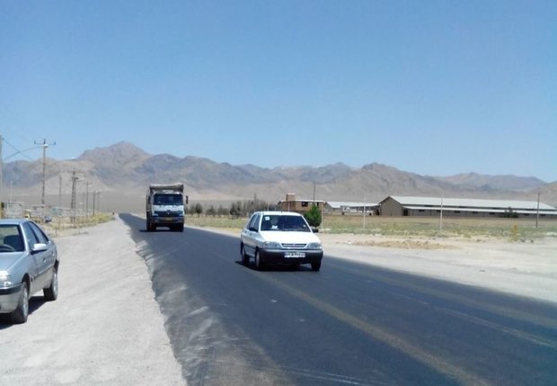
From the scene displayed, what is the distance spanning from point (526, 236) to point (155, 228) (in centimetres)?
3486

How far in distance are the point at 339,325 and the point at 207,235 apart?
136ft

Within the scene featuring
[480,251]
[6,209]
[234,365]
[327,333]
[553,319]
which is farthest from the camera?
[6,209]

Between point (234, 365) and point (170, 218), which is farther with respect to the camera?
point (170, 218)

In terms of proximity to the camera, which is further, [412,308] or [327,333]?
[412,308]

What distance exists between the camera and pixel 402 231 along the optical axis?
75312mm

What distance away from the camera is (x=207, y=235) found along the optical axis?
52.5 m

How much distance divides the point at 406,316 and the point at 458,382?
16.2 feet

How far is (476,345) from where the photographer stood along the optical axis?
32.7ft

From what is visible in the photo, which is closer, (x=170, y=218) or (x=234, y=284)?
(x=234, y=284)

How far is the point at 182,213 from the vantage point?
2186 inches

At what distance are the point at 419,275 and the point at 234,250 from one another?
12276 mm

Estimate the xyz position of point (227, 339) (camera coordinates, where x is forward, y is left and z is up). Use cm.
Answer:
(1022, 74, -213)

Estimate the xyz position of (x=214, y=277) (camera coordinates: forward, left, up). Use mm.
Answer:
(19500, 1784, -2345)

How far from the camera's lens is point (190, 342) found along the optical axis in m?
10.1

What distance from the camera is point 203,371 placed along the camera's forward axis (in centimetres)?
830

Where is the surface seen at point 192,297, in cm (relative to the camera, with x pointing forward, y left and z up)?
(1513, 185, -225)

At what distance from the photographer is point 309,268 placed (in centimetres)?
2323

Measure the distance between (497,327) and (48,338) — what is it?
717 cm

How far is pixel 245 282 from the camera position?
1814cm

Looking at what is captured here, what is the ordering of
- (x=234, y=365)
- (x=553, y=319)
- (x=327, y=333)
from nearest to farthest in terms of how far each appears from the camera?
(x=234, y=365), (x=327, y=333), (x=553, y=319)

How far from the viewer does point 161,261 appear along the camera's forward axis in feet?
83.8

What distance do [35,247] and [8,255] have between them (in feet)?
2.59
